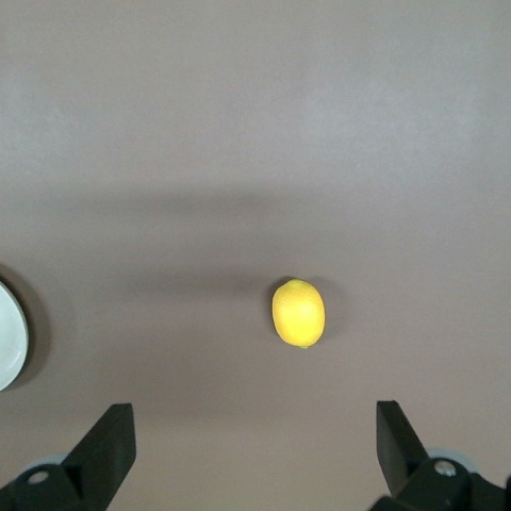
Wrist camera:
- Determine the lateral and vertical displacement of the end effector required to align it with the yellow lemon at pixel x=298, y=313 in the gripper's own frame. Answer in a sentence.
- Shift 0.031 m right and 0.040 m down.
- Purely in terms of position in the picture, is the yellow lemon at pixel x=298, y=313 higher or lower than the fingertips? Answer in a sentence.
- In the picture, the yellow lemon at pixel x=298, y=313 appears higher than the fingertips.
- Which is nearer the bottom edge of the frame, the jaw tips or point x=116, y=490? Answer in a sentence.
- Point x=116, y=490 is closer to the bottom edge than the jaw tips.
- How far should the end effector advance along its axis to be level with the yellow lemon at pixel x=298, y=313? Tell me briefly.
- Roughly 0.306 m.
